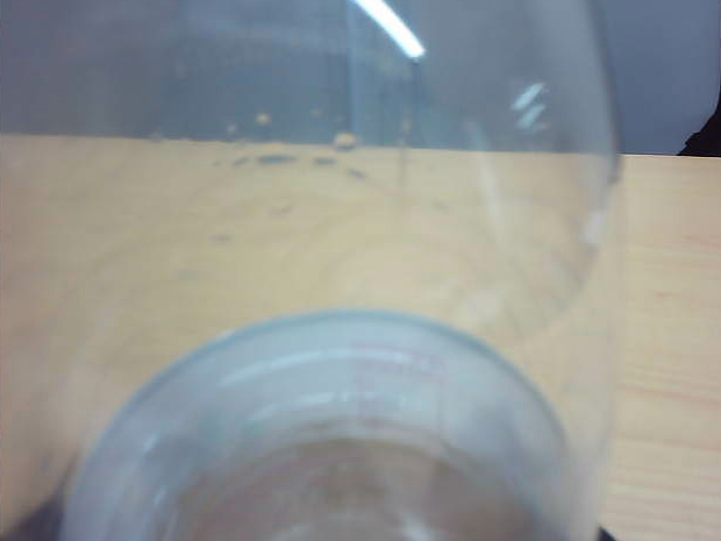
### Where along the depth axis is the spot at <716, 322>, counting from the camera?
29.0 cm.

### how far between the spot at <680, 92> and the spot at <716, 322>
145.3 cm.

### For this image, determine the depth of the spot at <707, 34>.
137.8 cm.

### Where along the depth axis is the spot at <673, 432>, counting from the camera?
22.7 cm.

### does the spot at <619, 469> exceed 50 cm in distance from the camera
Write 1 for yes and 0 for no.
0

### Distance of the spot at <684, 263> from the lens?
34.6 cm.

